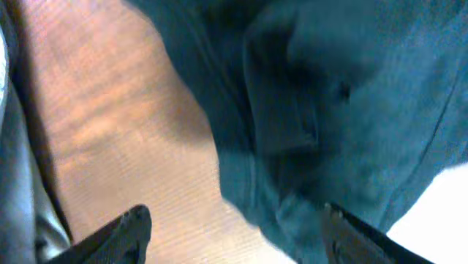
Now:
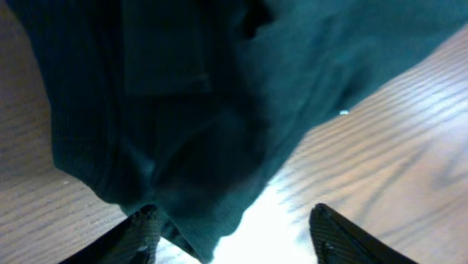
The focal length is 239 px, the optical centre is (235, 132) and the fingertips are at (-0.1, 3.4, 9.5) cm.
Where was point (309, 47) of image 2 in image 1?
[420, 89]
